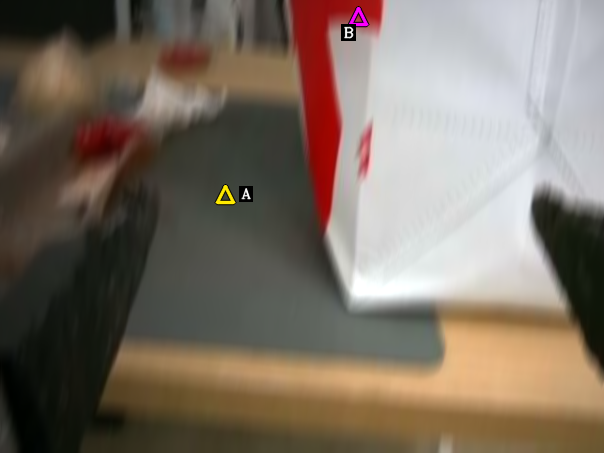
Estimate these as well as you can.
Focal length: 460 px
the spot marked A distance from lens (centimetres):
40.1
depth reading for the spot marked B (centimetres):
26.2
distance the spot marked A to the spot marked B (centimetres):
18.5
